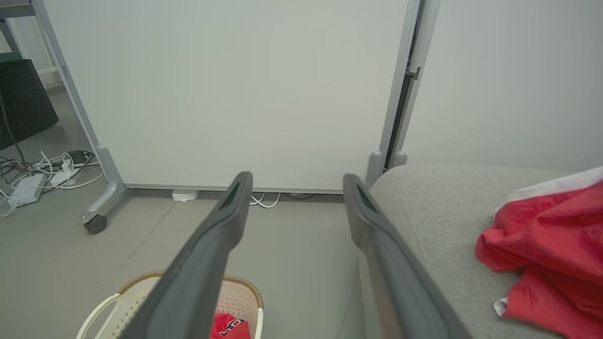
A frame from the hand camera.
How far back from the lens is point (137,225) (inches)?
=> 31 in
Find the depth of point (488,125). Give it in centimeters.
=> 68 cm
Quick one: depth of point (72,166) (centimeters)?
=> 106 cm
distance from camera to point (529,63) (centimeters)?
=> 58 cm
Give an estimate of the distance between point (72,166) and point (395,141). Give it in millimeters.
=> 1435 mm
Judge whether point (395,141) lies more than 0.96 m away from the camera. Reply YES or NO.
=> NO
